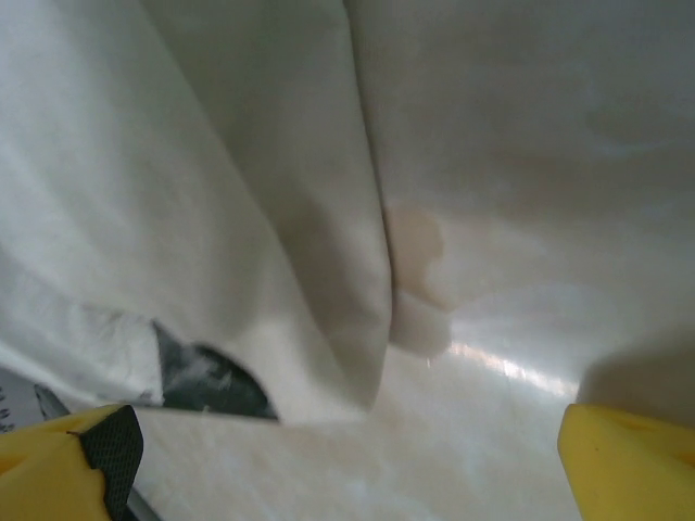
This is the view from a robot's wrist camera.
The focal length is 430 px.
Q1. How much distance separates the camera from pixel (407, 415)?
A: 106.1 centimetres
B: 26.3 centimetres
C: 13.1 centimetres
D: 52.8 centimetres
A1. C: 13.1 centimetres

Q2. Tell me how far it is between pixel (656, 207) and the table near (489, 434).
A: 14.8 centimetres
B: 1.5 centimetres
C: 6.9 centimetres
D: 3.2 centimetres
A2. C: 6.9 centimetres

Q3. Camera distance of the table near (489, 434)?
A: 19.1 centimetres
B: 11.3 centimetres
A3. B: 11.3 centimetres

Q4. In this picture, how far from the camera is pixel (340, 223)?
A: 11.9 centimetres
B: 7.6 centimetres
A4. A: 11.9 centimetres

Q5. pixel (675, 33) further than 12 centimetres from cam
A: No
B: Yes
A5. A: No

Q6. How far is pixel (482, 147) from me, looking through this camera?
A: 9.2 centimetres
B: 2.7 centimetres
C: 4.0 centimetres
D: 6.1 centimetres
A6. A: 9.2 centimetres

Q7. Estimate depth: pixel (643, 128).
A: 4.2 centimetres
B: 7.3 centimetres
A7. B: 7.3 centimetres

